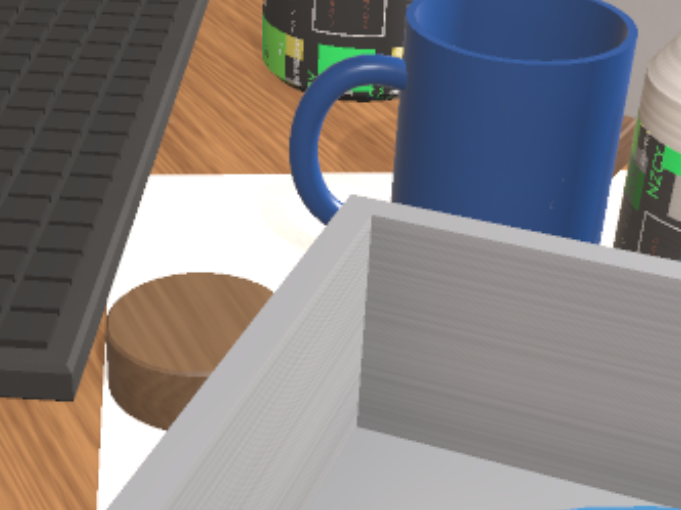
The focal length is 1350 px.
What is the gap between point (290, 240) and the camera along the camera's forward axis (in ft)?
1.654

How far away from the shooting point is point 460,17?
472mm

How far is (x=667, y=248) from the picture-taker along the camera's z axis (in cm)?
40.3

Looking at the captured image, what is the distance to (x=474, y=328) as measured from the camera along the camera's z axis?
37.2cm

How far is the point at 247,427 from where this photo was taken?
30.1 cm

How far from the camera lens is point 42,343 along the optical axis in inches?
16.27

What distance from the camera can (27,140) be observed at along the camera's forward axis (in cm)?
53.4

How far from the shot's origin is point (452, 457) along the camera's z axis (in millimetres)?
392
